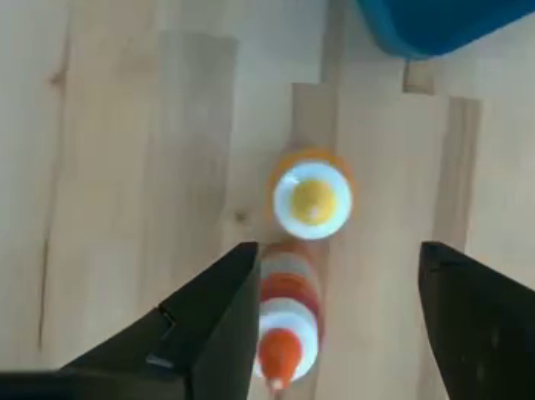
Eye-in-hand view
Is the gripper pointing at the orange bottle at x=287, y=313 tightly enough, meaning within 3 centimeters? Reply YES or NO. NO
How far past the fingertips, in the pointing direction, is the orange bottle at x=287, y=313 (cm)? ~5.3 centimeters
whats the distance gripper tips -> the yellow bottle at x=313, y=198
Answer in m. ~0.057 meters
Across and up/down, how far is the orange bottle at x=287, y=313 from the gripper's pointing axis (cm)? left by 1.6 centimeters; down by 4.8 centimeters
